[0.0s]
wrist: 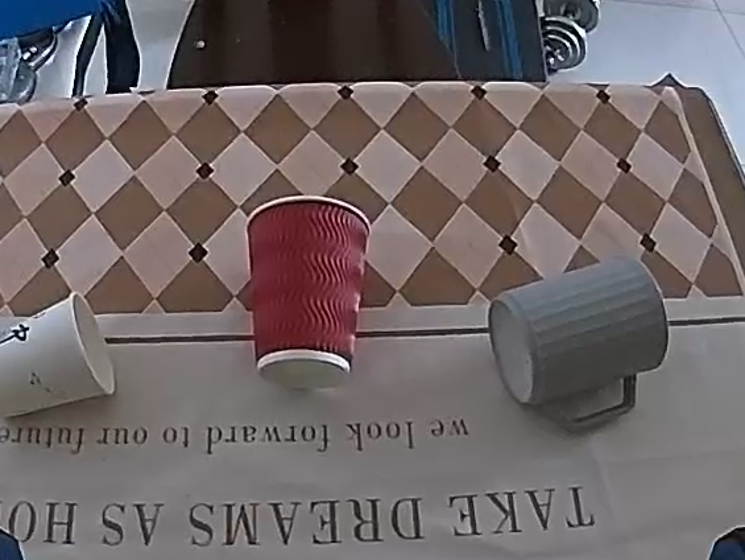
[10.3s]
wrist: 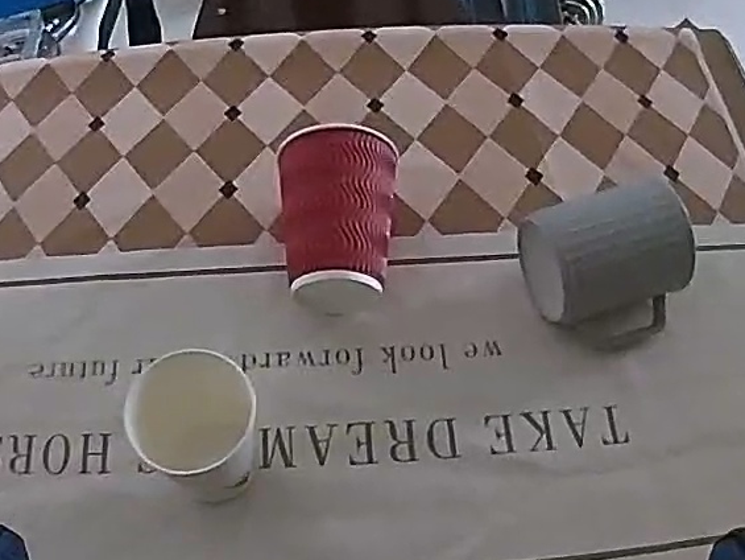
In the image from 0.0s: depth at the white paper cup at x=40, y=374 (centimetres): 50
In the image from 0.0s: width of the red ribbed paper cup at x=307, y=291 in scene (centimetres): 8
